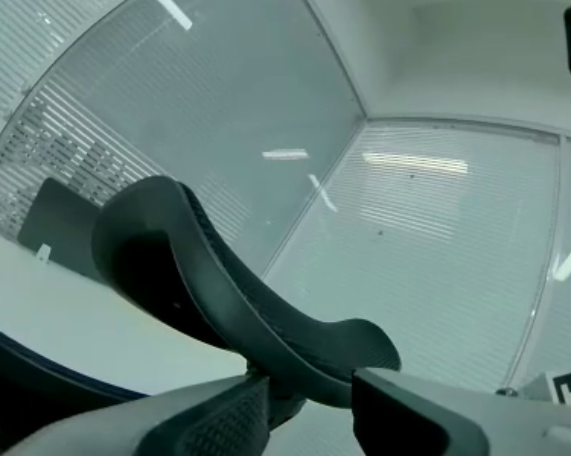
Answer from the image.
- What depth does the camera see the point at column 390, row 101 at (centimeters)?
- It's roughly 150.5 centimeters from the lens.
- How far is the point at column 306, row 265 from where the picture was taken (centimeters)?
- It's roughly 114.1 centimeters from the lens.
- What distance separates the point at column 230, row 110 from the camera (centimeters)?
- 96.1 centimeters, roughly.
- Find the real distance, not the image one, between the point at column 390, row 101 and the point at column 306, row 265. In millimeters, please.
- They're about 1356 millimeters apart.
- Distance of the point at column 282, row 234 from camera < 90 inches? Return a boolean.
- true
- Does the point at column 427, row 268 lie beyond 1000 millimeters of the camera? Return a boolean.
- false
